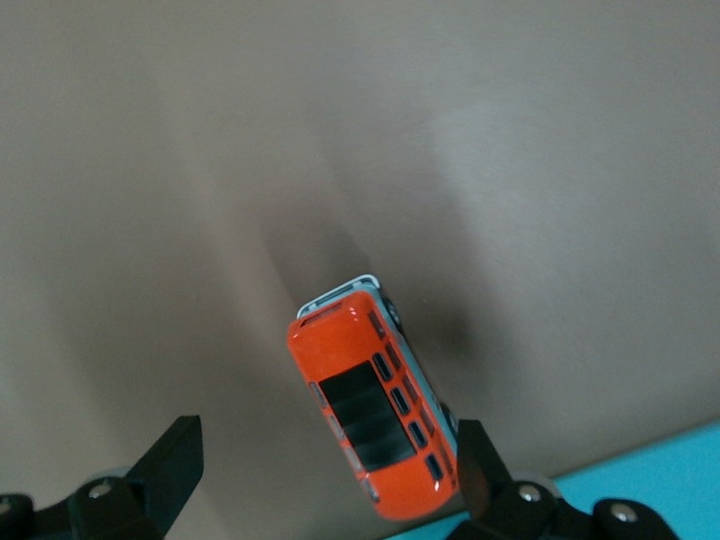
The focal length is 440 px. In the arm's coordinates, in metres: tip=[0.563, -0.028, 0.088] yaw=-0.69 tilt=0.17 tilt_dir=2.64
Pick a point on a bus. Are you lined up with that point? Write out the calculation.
Bus: at (377, 411)
Where the gripper would land: (346, 401)
Offset right in the image ≈ 0.013 m
Offset up in the image ≈ -0.003 m
Image right, in the arm's axes = (cos(yaw), sin(yaw)) = (cos(-0.69), sin(-0.69)) = (0.771, -0.637)
Image up, in the arm's axes = (-sin(yaw), cos(yaw)) = (0.637, 0.771)
Move = offset right · image right + offset up · image up = 0.013 · (0.771, -0.637) + (-0.003) · (0.637, 0.771) = (0.008, -0.011) m
Target = tip + move = (0.563, -0.028) + (0.008, -0.011) = (0.571, -0.039) m
Length of the move = √(0.008² + (-0.011)²) = 0.014 m
Lined up (within 0.02 m)? 0.014 < 0.02, so yes
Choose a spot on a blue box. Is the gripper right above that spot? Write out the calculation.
Blue box: at (675, 474)
Where the gripper would land: (346, 401)
Offset right in the image ≈ 0.167 m
Offset up in the image ≈ -0.061 m
Image right, in the arm's axes = (cos(yaw), sin(yaw)) = (cos(-0.69), sin(-0.69)) = (0.771, -0.637)
Image up, in the arm's axes = (-sin(yaw), cos(yaw)) = (0.637, 0.771)
Move = offset right · image right + offset up · image up = 0.167 · (0.771, -0.637) + (-0.061) · (0.637, 0.771) = (0.090, -0.153) m
Target = tip + move = (0.563, -0.028) + (0.090, -0.153) = (0.653, -0.181) m
Length of the move = √(0.090² + (-0.153)²) = 0.178 m
Lined up (within 0.02 m)? 0.178 ≥ 0.02, so no
